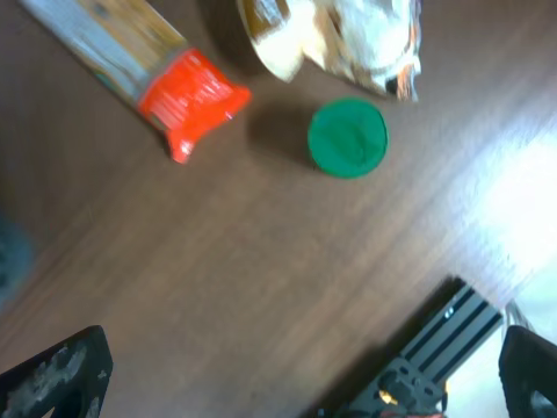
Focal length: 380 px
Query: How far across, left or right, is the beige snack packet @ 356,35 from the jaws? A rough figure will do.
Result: 4 cm to the right
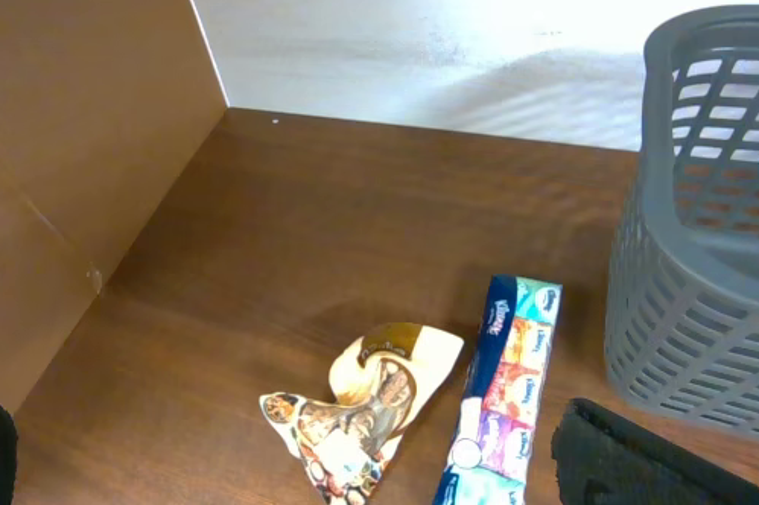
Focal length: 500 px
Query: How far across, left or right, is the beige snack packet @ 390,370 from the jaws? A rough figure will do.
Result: 9 cm to the right
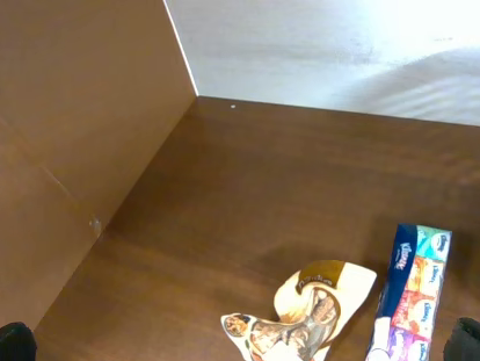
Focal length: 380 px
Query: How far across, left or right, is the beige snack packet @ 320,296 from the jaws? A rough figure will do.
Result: 9 cm to the right
